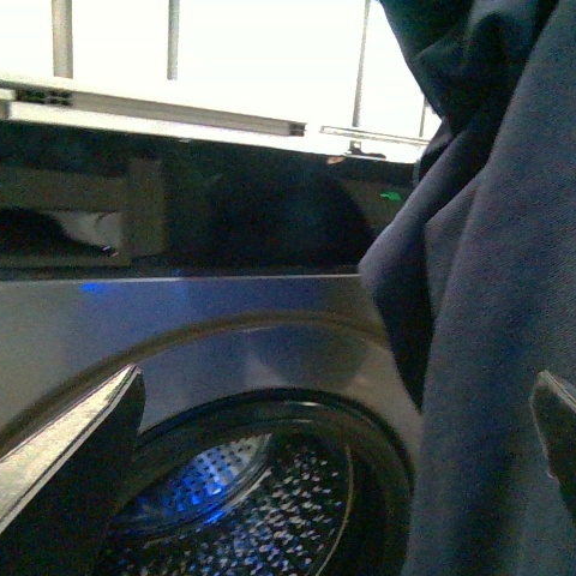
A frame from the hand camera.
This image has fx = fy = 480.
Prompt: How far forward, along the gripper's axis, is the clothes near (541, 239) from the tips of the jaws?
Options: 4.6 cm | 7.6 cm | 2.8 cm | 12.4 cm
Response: 7.6 cm

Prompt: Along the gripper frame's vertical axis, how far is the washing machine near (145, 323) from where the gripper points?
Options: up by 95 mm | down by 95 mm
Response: down by 95 mm

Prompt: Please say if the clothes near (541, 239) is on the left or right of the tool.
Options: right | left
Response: right

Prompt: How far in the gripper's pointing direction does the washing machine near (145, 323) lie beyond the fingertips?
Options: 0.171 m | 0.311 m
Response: 0.171 m

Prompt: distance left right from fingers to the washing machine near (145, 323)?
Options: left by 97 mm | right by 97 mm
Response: left by 97 mm

